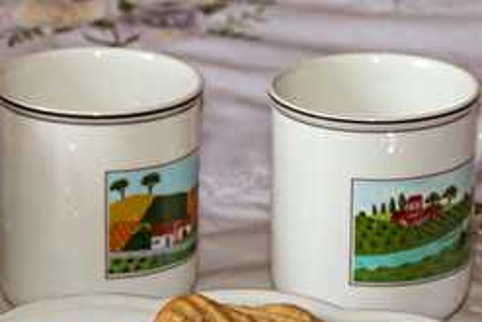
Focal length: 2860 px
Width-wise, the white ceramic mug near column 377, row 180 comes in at 0.08 metres.
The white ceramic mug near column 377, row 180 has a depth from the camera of 1.15 metres.
